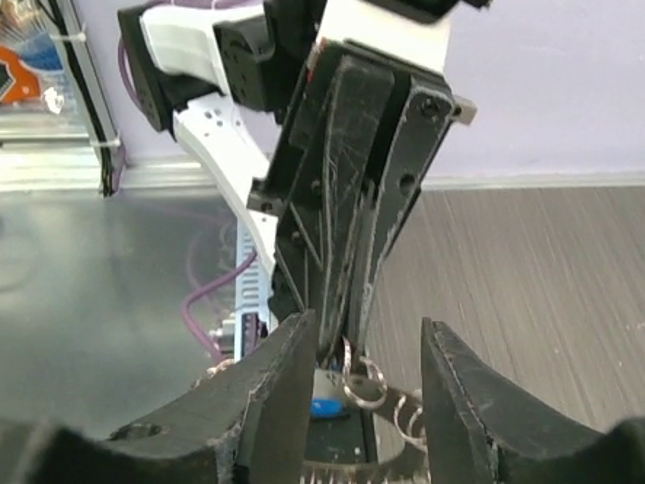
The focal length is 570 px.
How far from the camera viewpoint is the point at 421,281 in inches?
26.98

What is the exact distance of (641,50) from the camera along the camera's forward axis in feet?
2.385

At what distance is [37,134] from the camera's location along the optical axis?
86.2cm

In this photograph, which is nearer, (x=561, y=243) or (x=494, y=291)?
(x=494, y=291)

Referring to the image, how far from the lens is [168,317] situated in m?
0.651

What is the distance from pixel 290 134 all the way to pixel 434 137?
0.065 metres

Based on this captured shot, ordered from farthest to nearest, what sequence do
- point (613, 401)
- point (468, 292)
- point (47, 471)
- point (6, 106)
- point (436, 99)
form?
1. point (6, 106)
2. point (468, 292)
3. point (613, 401)
4. point (436, 99)
5. point (47, 471)

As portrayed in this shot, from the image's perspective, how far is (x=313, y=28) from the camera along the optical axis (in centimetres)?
32.1

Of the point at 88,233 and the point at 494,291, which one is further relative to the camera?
the point at 88,233

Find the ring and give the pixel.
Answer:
(380, 398)

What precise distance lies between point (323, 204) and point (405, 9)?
0.089 meters

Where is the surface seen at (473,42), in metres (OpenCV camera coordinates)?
(0.193, -0.254, 0.718)

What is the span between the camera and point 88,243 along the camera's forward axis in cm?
72.4

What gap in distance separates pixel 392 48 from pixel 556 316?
0.507 m

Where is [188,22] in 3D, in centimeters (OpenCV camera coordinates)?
(-10.5, -17.4, 46.9)

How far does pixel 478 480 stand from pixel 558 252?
0.713m

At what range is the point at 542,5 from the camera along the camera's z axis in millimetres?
683

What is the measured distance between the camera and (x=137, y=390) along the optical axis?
590mm
